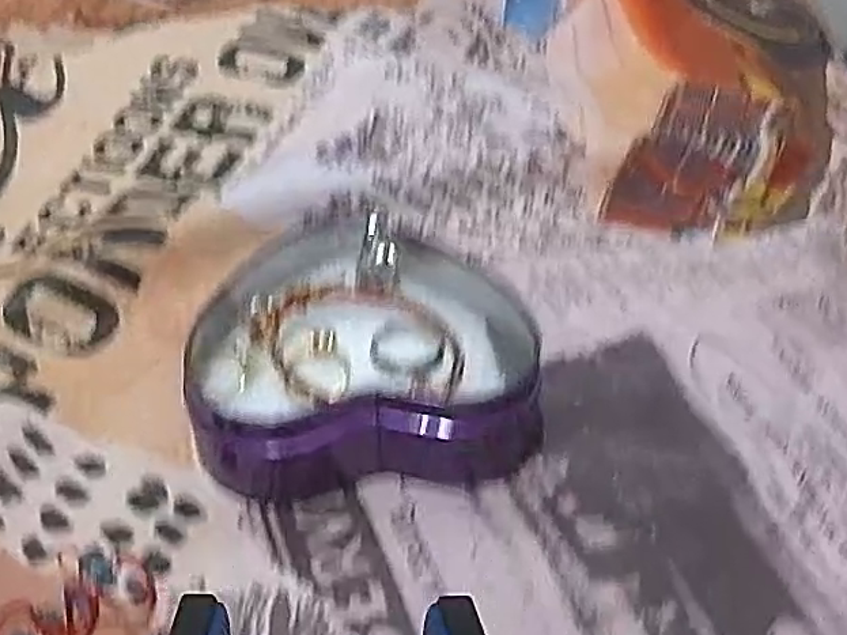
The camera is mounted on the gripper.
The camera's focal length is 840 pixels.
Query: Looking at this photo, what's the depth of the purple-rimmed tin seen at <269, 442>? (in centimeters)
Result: about 22.0 cm
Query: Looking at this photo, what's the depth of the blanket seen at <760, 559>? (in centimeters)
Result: about 20.4 cm
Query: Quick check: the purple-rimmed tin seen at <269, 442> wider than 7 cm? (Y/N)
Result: Y
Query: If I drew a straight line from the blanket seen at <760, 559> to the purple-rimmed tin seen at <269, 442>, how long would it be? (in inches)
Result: about 5.4 in
